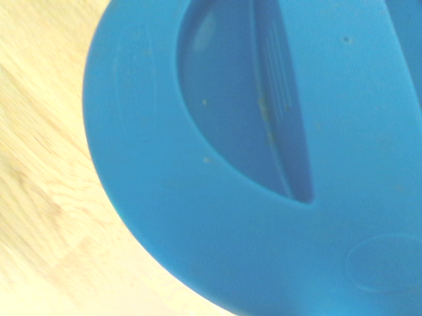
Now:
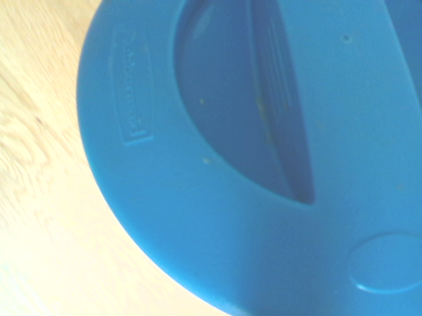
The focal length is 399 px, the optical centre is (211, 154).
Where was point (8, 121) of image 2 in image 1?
[95, 194]
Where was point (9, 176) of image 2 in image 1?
[100, 248]
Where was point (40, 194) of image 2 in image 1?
[129, 264]
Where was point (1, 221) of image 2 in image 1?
[97, 299]
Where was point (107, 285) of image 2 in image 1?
out of view
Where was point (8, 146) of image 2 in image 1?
[97, 218]
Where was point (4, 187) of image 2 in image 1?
[97, 262]
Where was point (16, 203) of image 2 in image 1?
[109, 276]
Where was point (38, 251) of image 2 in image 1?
out of view
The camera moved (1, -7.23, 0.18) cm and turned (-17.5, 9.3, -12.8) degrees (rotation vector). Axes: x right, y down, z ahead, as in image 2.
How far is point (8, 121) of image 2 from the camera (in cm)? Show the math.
In image 1: (95, 194)
Lens distortion: small
With the camera's turn undone = (95, 194) rotated by (17.5, -9.3, 12.8) degrees = (24, 33)
Shift in y = 33 − 121 = -88 px
Pixels from centre = 33 − 154 = -121 px
Depth = (focal length × move down − pixels from centre × move ahead) ÷ shift = (399 × (-7.23) − (-121) × 0.18) ÷ (-88) = (-2884.77 − (-21.78)) ÷ (-88) = -2862.99 ÷ (-88) = 32.5 cm
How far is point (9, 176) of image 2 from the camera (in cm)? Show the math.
In image 1: (100, 248)
Lens distortion: small
With the camera's turn undone = (100, 248) rotated by (17.5, -9.3, 12.8) degrees = (23, 91)
Shift in y = 91 − 176 = -85 px
Pixels from centre = 91 − 154 = -63 px
Depth = (focal length × move down − pixels from centre × move ahead) ÷ shift = (399 × (-7.23) − (-63) × 0.18) ÷ (-85) = (-2884.77 − (-11.34)) ÷ (-85) = -2873.43 ÷ (-85) = 33.8 cm
